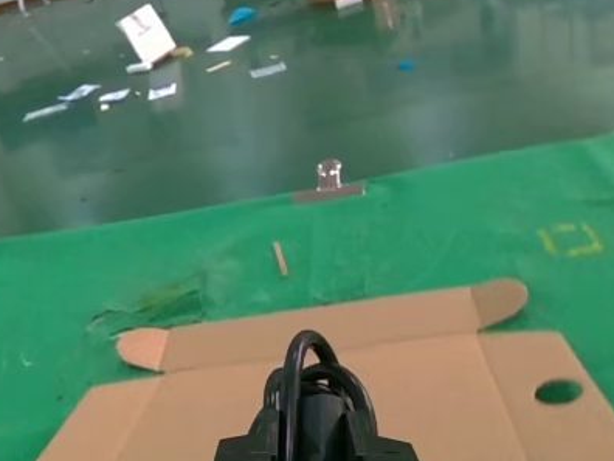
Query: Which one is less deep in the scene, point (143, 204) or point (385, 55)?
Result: point (143, 204)
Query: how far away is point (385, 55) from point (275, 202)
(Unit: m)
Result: 2.7
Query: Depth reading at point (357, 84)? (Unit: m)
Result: 2.9
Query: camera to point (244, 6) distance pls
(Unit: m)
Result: 4.8
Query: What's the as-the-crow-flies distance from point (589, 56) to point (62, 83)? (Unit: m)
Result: 3.2
